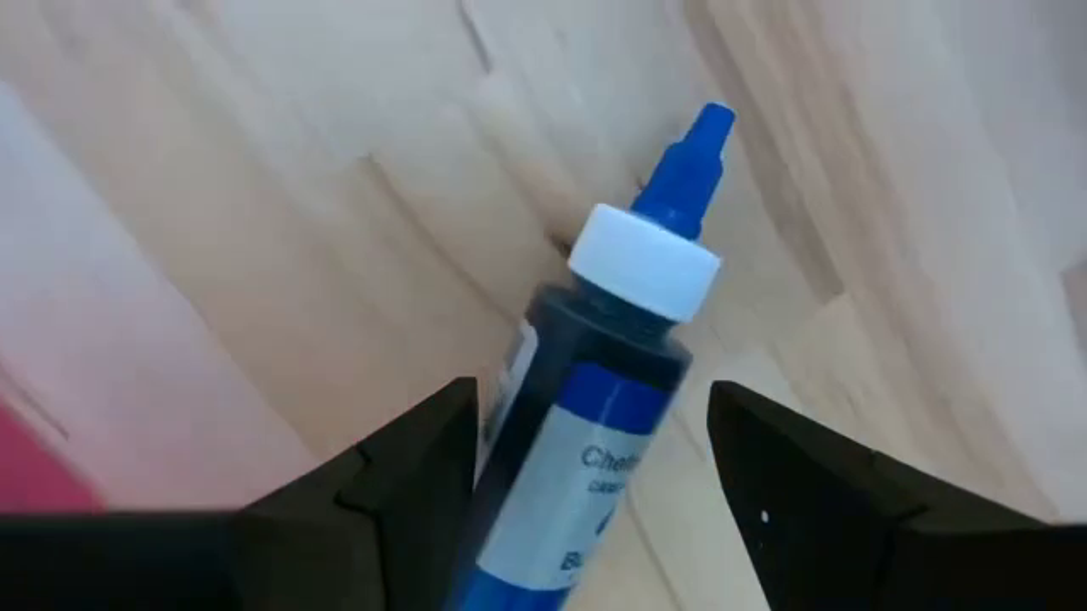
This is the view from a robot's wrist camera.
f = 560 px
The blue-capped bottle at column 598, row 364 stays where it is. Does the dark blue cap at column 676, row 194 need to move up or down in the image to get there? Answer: down
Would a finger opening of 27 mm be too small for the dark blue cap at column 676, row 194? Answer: no
